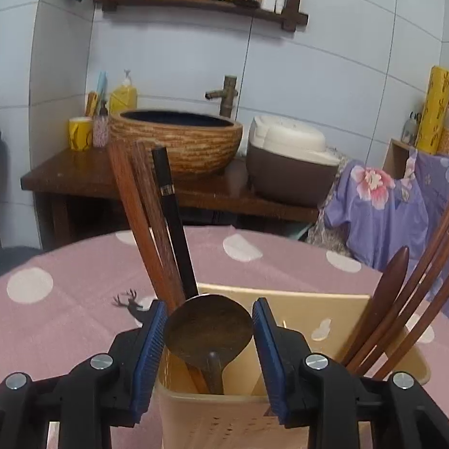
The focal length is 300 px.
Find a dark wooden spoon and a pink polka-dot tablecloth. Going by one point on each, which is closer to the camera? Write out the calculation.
Dark wooden spoon: pixel (208, 330), depth ≈ 11.5 cm
Pink polka-dot tablecloth: pixel (55, 318), depth ≈ 30.1 cm
Comparison: 11.5 < 30.1
Closer to the camera: dark wooden spoon
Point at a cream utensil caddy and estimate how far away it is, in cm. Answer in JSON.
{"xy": [234, 432], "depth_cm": 12.1}
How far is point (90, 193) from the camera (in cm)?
68.5
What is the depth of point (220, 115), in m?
0.974
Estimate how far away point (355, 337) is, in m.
0.174
